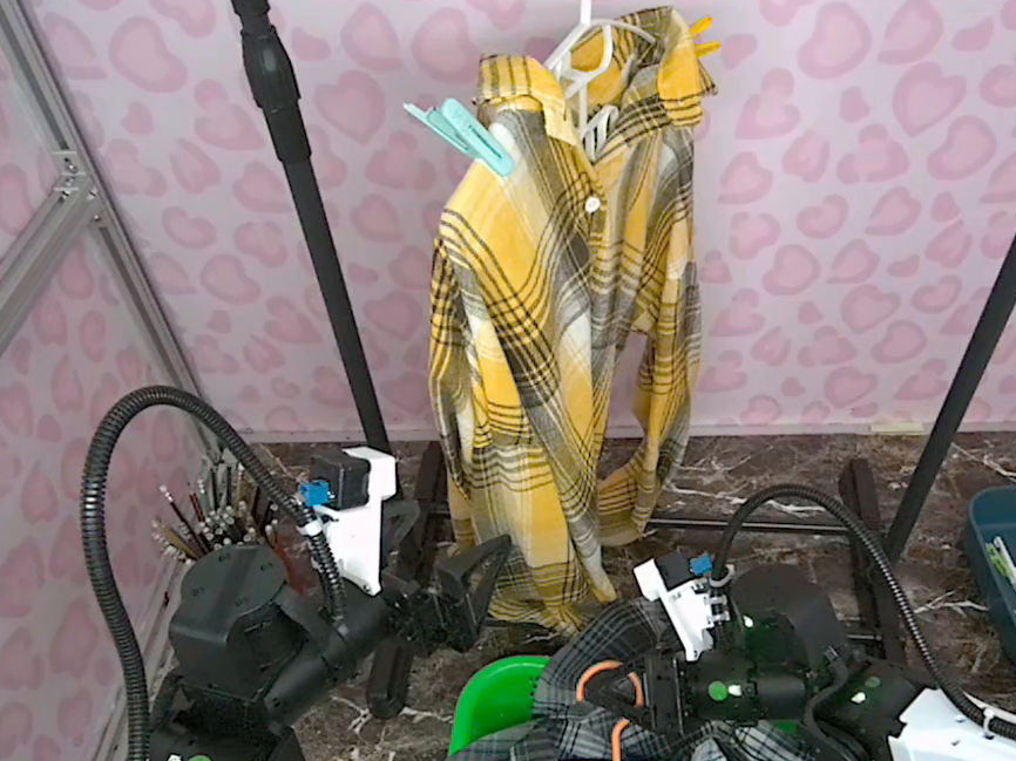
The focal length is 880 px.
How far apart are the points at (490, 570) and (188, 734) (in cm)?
22.1
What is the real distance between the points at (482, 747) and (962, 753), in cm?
44.3
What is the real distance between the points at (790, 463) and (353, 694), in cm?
64.8
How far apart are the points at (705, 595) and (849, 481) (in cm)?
49.9
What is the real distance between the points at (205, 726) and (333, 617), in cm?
9.8
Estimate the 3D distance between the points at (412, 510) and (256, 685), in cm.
21.9
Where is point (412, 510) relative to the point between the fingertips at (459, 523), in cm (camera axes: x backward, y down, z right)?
-2.1, -1.0, -4.0
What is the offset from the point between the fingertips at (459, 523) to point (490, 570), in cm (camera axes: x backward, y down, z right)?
4.0, 3.3, 2.9
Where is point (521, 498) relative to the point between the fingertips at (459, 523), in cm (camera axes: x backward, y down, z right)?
-5.3, -1.9, 4.4
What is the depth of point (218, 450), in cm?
126.1
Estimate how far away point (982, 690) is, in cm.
98.4
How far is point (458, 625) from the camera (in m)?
0.594
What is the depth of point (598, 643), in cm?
88.9
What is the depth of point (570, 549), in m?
0.805
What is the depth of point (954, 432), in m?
0.840
